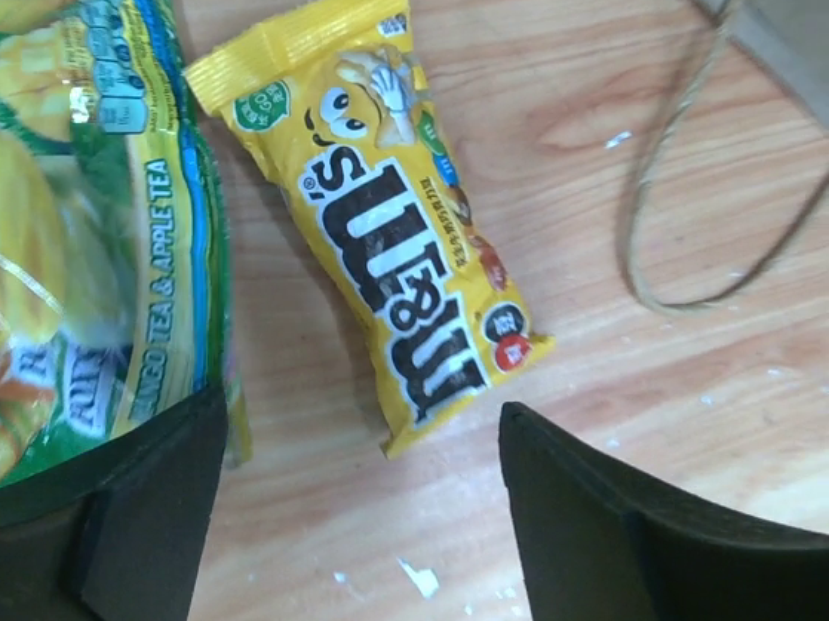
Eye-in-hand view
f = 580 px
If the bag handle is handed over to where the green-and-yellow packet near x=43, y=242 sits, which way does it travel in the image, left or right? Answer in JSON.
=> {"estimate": "left"}
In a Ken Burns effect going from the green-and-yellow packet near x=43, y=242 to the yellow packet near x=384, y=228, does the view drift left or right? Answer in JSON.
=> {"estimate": "right"}
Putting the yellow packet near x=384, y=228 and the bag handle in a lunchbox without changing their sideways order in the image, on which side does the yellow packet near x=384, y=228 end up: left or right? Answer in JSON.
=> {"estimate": "left"}
